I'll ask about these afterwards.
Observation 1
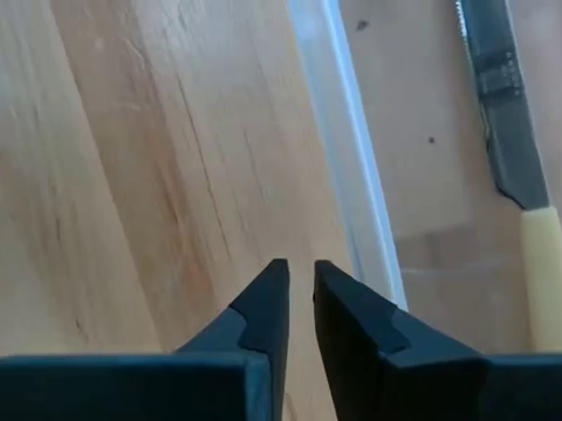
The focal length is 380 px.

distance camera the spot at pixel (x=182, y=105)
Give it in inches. approximately 5.5 inches
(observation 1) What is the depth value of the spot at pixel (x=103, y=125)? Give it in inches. approximately 5.5 inches
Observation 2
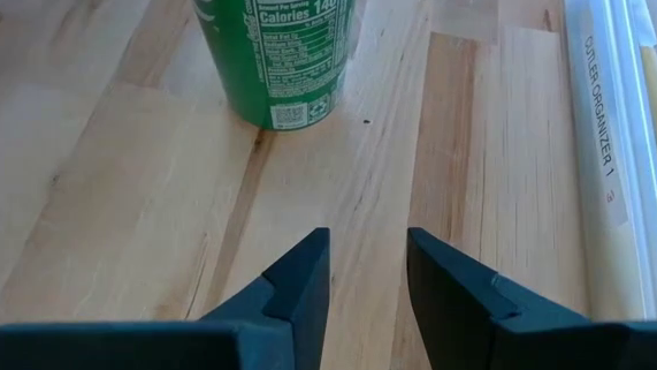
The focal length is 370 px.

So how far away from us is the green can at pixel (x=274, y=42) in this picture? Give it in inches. approximately 5.2 inches
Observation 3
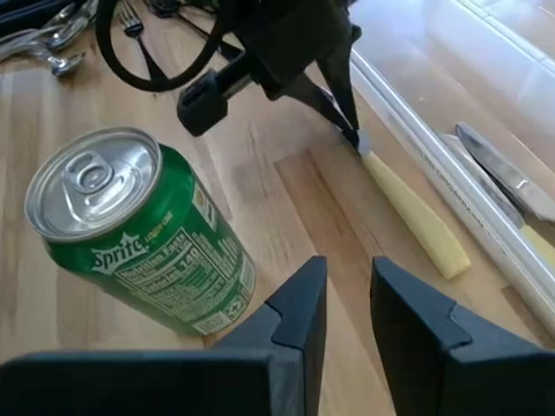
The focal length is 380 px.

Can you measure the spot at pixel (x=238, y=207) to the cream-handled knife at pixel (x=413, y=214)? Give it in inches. approximately 5.0 inches
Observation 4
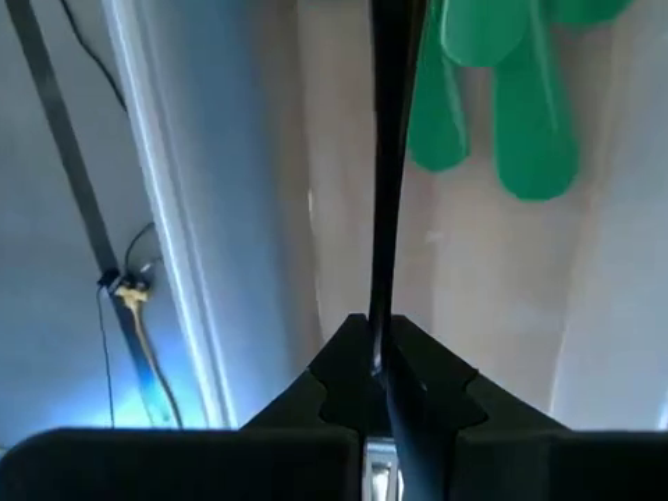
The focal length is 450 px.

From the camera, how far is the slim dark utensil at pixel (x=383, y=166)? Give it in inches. approximately 3.3 inches
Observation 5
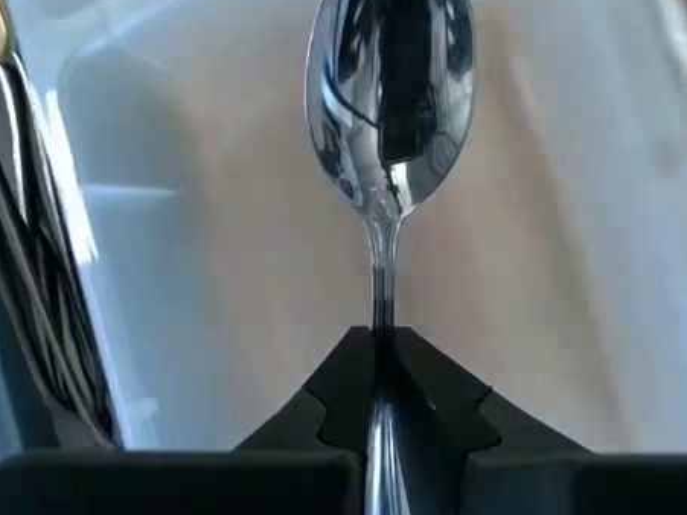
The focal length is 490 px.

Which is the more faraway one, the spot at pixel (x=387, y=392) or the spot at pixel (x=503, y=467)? the spot at pixel (x=387, y=392)
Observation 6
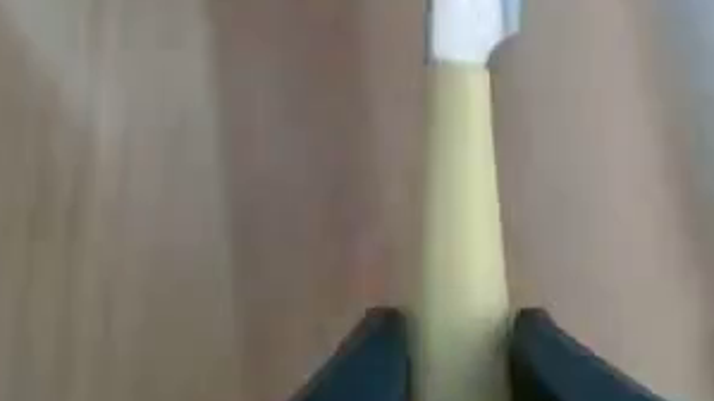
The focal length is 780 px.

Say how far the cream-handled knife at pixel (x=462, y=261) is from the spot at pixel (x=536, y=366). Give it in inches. approximately 0.7 inches
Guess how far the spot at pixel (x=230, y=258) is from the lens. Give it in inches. approximately 5.8 inches
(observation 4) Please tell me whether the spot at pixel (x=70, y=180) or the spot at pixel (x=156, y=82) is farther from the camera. the spot at pixel (x=70, y=180)
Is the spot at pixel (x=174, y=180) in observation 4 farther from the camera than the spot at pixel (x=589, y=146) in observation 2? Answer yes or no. no
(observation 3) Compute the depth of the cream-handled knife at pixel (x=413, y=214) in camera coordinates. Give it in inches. approximately 9.9 inches
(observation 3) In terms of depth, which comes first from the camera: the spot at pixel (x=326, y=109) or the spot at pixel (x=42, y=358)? the spot at pixel (x=42, y=358)
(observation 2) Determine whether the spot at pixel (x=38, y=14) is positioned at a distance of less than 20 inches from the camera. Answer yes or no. yes
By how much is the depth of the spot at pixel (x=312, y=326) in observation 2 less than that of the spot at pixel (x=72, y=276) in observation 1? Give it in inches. 3.1 inches
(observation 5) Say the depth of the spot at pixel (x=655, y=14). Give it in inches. approximately 4.8 inches
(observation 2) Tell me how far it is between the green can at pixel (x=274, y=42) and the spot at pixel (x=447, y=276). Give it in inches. approximately 3.9 inches
